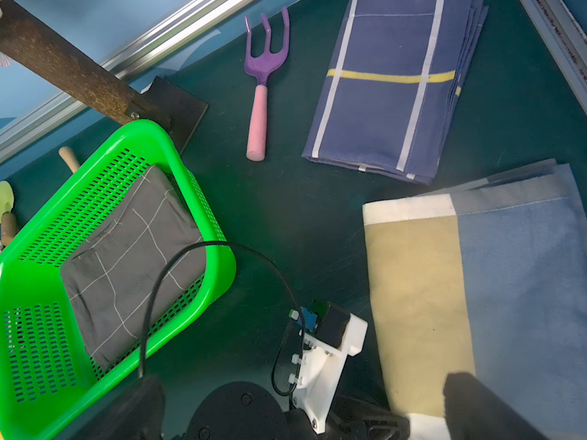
Work out how the tool tip must move in its own frame to touch the cloth at [409, 33].
(a) 0.136 metres to the right; 0.125 metres down; 0.368 metres forward (b) 0.136 metres to the right; 0.125 metres up; 0.368 metres forward (c) 0.136 metres to the left; 0.125 metres up; 0.368 metres forward (d) 0.136 metres to the left; 0.125 metres down; 0.368 metres forward
b

